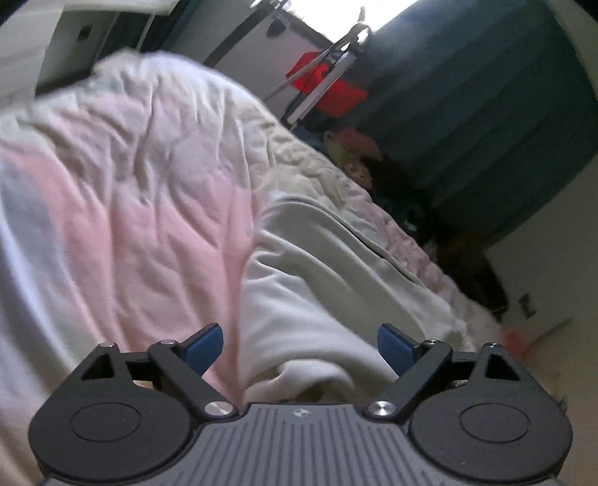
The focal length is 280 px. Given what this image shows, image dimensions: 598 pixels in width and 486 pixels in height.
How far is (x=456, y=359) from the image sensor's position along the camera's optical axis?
0.09 metres

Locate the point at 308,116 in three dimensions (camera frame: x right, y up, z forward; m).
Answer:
(0.001, 0.724, 1.290)

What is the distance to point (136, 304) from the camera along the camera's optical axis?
0.19 meters

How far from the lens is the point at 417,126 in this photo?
140.2 centimetres

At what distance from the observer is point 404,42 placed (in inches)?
44.01

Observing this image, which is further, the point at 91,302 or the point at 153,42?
the point at 153,42

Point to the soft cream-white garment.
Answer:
[318,284]

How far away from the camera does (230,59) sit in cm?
135.1

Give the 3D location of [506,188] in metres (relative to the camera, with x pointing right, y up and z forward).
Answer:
(1.356, 0.474, 1.503)

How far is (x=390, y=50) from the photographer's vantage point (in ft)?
3.81

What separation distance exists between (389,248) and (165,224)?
49.2 cm

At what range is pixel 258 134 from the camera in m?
0.48

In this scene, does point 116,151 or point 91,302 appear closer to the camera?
point 91,302

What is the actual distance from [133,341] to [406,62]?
5.483ft

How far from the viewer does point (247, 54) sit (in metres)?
1.33

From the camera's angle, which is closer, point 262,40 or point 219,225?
point 219,225

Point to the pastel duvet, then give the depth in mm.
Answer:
(131,209), 233 mm

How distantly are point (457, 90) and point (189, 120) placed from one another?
156.2cm

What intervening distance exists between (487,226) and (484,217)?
87 millimetres
